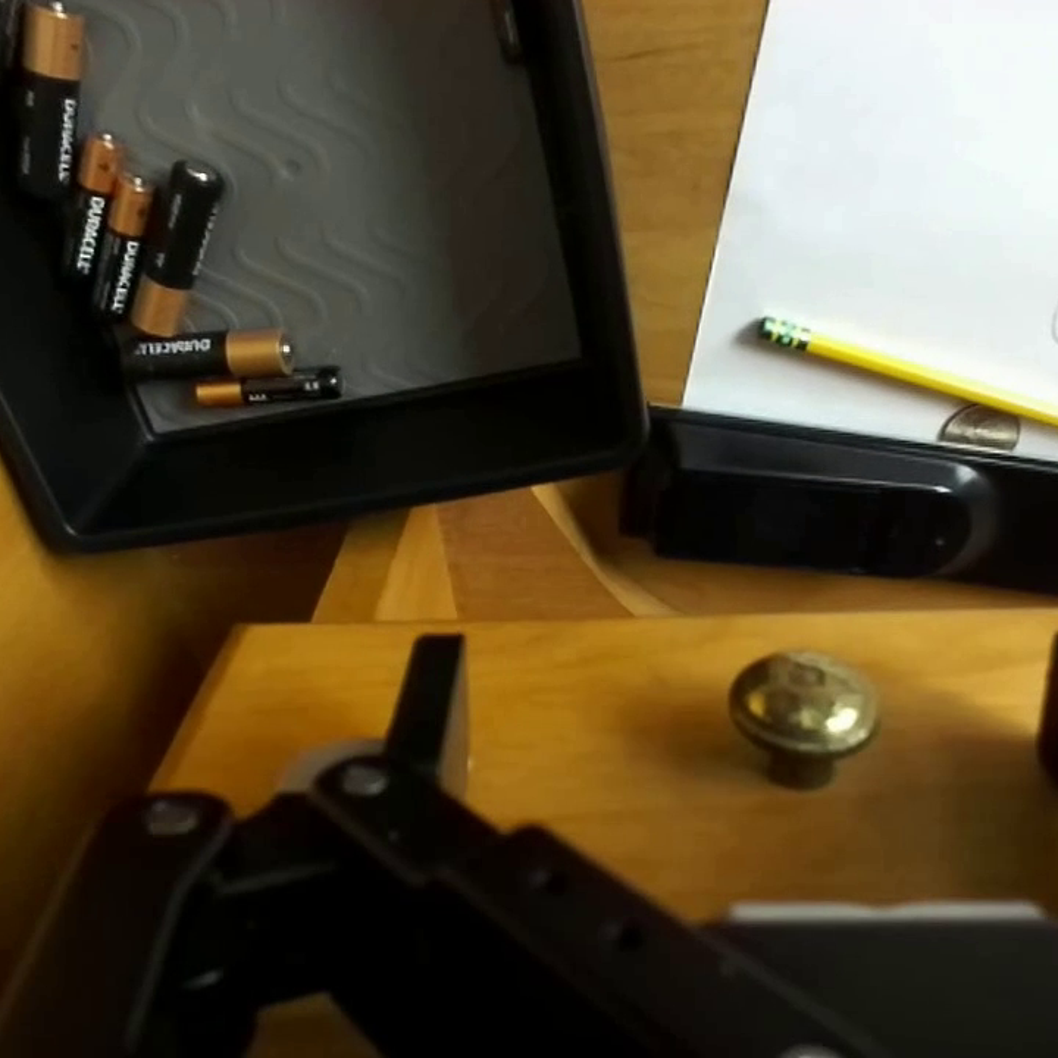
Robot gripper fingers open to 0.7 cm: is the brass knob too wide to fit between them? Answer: Yep.
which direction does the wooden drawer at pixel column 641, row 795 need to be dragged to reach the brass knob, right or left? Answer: right
